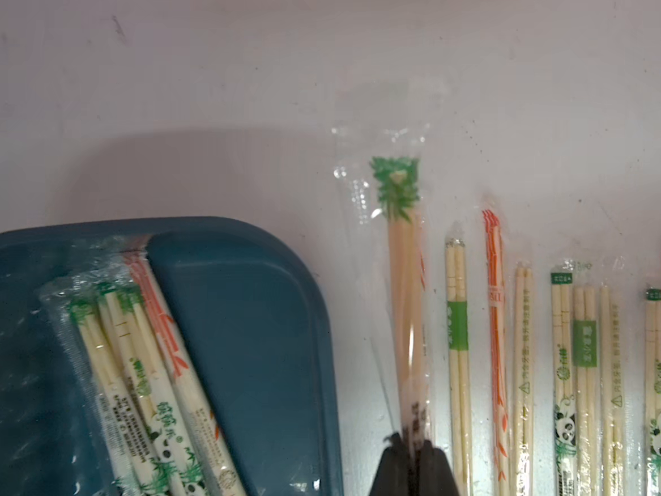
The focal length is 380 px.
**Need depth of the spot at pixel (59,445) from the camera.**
Looks like 23.8 cm.

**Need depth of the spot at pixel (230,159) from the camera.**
Looks like 23.1 cm.

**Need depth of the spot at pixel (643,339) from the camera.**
Looks like 20.0 cm.

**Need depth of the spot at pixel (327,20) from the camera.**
Looks like 22.5 cm.

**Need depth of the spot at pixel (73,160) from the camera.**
Looks like 24.1 cm.

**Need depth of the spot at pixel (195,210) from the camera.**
Looks like 23.3 cm.

